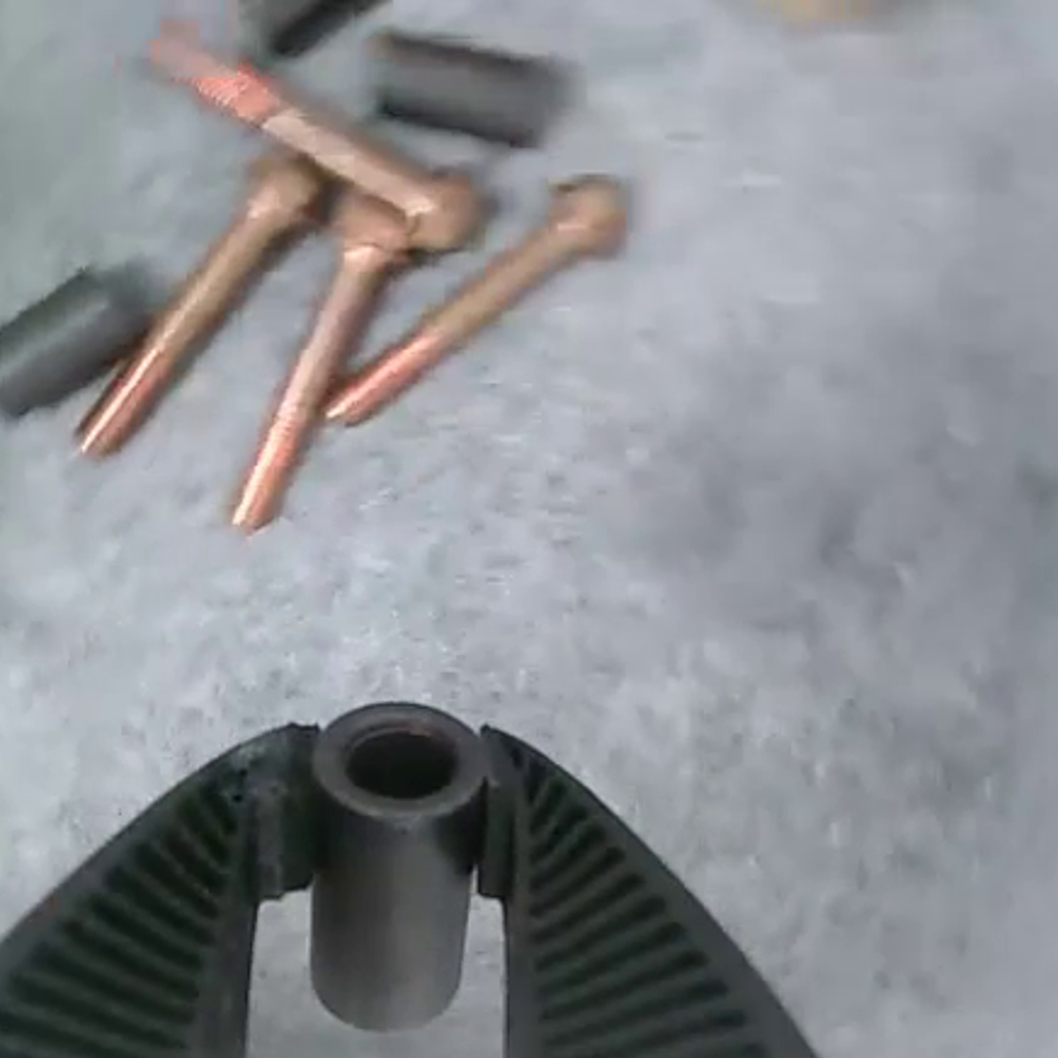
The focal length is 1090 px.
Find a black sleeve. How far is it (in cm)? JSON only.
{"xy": [389, 906], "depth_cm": 12.4}
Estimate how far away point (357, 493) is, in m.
0.253
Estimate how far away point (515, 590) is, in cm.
26.0
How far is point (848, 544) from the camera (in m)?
0.265
